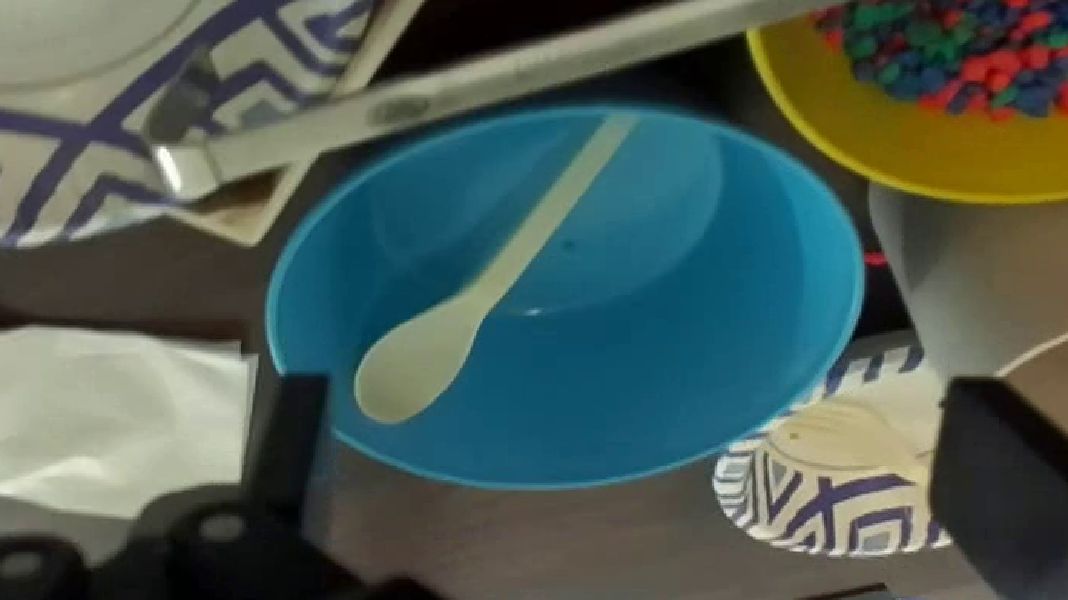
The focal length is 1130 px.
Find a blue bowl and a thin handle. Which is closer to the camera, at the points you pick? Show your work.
Blue bowl: pixel (672, 323), depth: about 39.7 cm
Thin handle: pixel (712, 16), depth: about 24.6 cm
Comparison: 24.6 < 39.7
Closer to the camera: thin handle
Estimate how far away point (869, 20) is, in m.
0.28
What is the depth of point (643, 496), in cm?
52.7
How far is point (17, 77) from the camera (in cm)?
28.4
